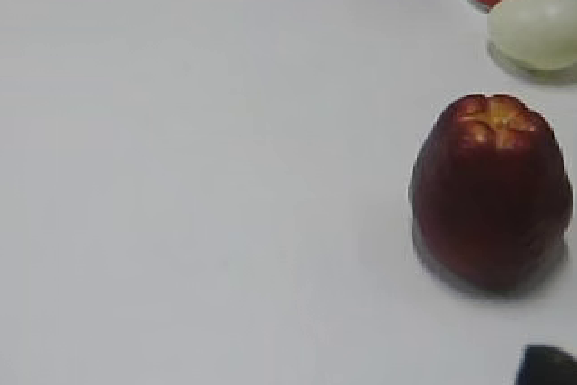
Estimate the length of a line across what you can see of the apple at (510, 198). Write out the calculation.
True size ≈ 7.2 cm
Endpoints: (411, 173), (572, 214)
Apparent size = √((572 - 411)² + (214 - 173)²) = 166 px
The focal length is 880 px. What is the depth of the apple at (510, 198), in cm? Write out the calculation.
Distance = focal length × true size / apparent size = 880 × 7.2 / 166 = 38.2 cm
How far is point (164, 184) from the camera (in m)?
0.481
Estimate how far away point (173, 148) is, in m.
0.500
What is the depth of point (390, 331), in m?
0.408
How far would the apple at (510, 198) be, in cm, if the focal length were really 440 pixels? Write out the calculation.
Distance = focal length × true size / apparent size = 440 × 7.2 / 166 = 19.1 cm
